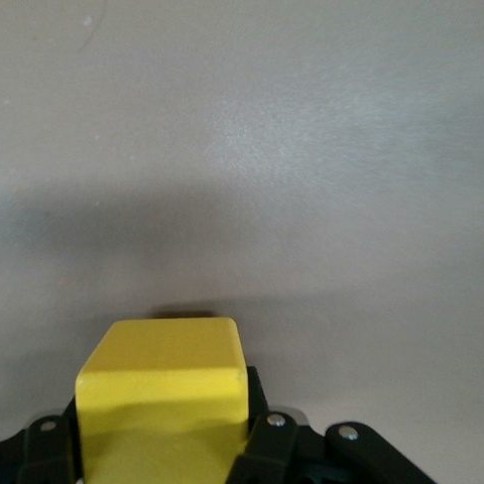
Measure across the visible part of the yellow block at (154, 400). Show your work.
Actual span ≈ 5.1 cm
Edge pixels: (76, 400), (247, 400)
Span in the image = 247 - 76 = 171 px
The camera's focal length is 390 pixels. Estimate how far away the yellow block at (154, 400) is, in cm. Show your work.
Distance = focal length * actual span / span in the image = 390 * 5.1 / 171 = 11.6 cm
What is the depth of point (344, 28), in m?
0.161
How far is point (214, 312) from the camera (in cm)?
18.0
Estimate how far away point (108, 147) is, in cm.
17.0
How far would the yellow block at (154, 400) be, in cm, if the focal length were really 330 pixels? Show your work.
Distance = focal length * actual span / span in the image = 330 * 5.1 / 171 = 9.8 cm
